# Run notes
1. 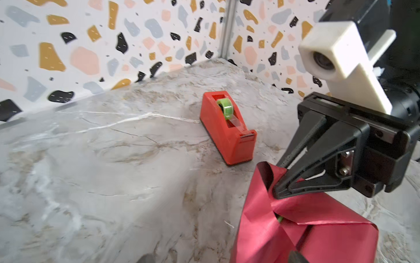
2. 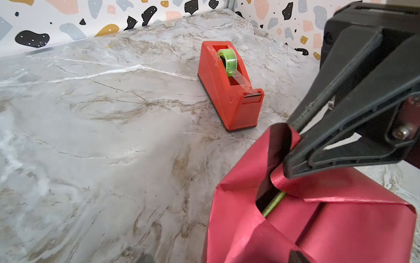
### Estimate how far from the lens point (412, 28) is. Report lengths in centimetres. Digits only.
9.2

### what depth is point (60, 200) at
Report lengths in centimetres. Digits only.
21.9

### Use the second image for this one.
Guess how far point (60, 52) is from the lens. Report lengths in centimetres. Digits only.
38.7

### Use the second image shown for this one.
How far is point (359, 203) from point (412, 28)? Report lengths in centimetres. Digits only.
9.2

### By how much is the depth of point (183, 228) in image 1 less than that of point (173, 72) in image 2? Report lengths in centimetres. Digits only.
13.2

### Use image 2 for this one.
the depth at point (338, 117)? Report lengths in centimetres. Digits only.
8.9

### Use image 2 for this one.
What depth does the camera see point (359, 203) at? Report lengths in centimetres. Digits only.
11.5

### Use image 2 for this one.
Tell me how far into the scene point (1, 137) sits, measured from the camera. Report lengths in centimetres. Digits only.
25.9

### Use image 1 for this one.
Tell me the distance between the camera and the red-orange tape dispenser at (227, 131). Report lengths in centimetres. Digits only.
37.1

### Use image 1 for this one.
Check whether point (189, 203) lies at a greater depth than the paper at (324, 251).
Yep

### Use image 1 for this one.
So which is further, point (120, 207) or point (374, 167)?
point (120, 207)

